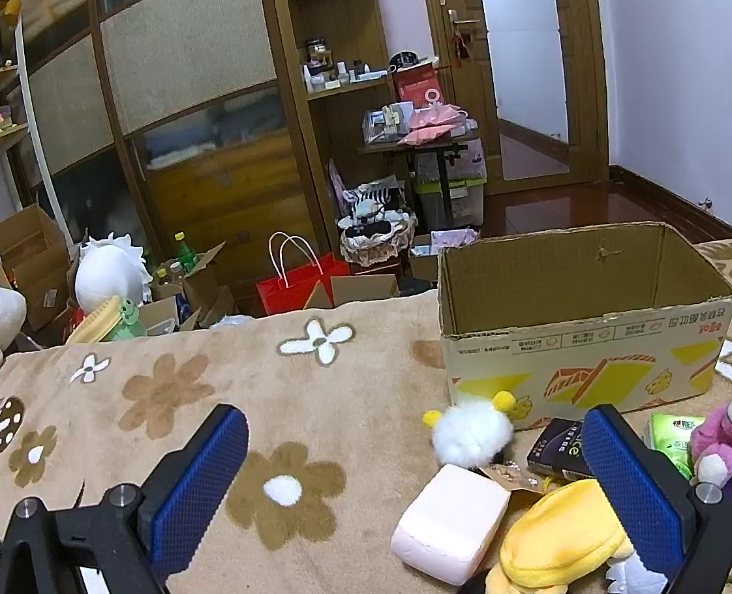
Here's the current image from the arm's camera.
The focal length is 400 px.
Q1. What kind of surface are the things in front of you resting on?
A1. A beige, flower-patterned blanket

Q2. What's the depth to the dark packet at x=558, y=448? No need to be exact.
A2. Approx. 25 cm.

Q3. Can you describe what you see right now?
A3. My gripper is over a beige floral blanket with soft toys, small packets and an open cardboard box on it, in a cluttered room with a wardrobe, shelves and a mirrored door behind.

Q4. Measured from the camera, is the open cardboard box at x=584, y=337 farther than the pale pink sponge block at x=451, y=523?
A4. Yep.

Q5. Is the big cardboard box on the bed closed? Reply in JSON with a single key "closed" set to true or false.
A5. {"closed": false}

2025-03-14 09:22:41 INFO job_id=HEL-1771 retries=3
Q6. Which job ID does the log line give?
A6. The job ID is HEL-1771.

